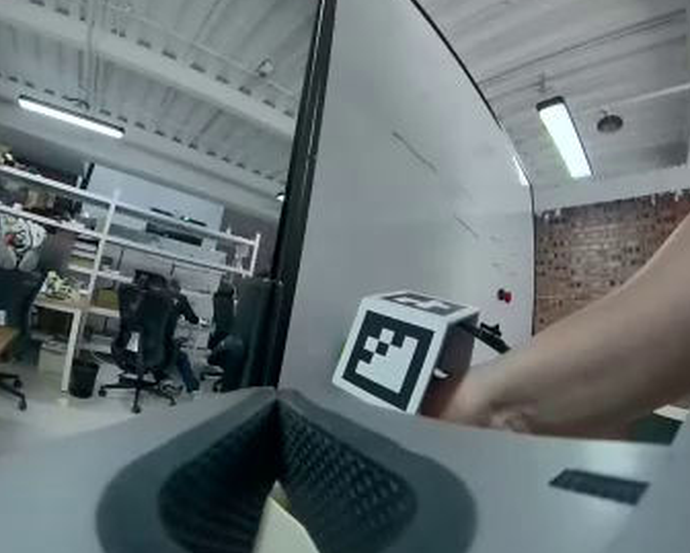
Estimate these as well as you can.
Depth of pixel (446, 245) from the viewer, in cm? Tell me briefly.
The camera is separated from pixel (446, 245) by 50.5 centimetres.
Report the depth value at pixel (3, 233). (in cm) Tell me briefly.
Along the camera's viewing axis, pixel (3, 233) is 115.2 centimetres out.
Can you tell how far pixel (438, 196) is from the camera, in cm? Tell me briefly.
Pixel (438, 196) is at a depth of 48.4 centimetres.
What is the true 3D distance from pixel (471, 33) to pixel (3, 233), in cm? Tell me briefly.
Taking depth into account, pixel (471, 33) and pixel (3, 233) are 340.4 centimetres apart.
